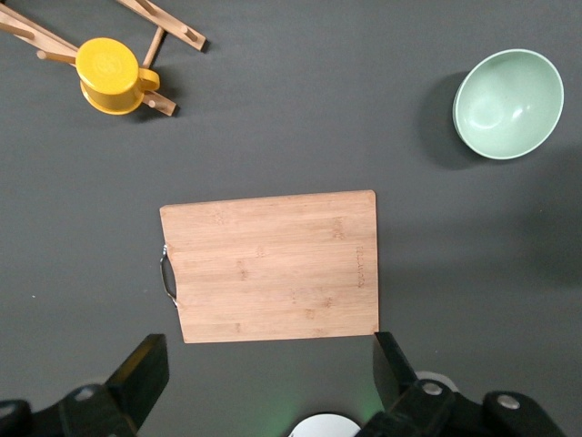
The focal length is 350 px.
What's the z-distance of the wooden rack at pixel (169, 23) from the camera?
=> 18.4 in
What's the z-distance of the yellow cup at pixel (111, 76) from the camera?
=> 16.3 in
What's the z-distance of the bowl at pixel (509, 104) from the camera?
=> 19.1 in
